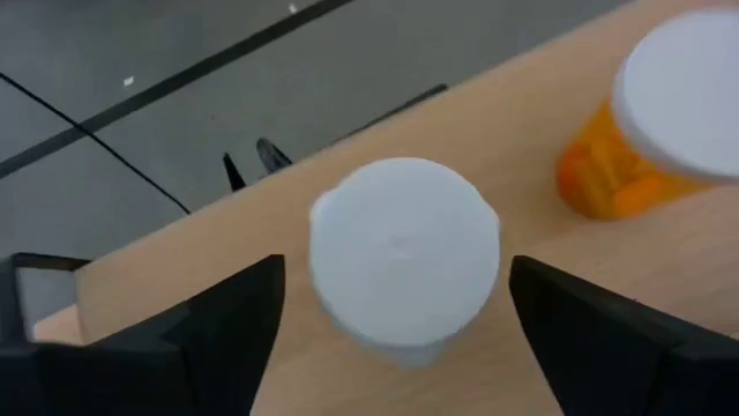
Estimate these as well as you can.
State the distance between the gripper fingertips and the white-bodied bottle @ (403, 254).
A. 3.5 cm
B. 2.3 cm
A.

